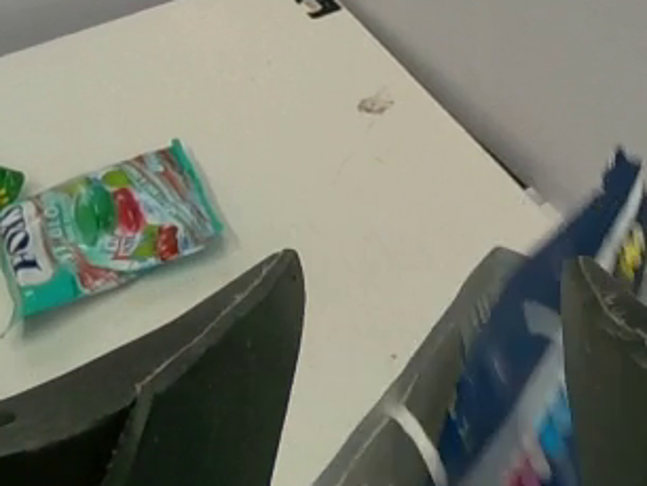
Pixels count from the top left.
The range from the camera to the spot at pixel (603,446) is 4.1 in.
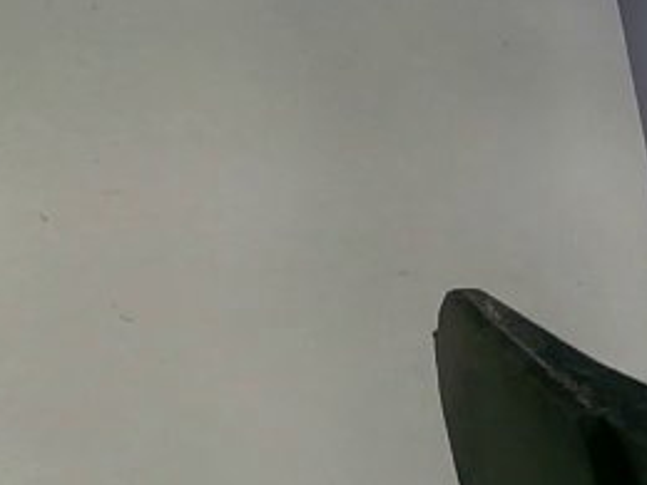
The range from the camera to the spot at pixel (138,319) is 16.3 in.
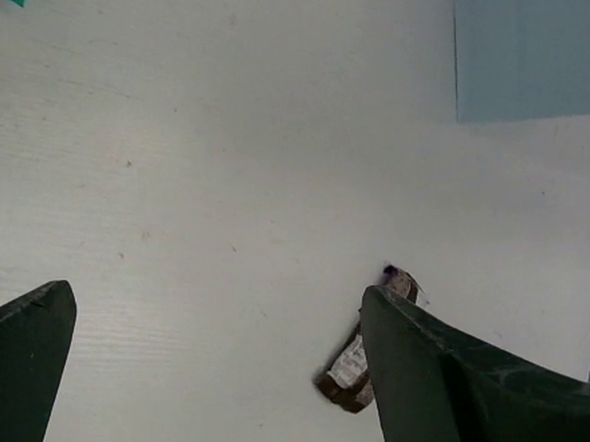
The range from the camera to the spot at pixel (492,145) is 21.1 in.
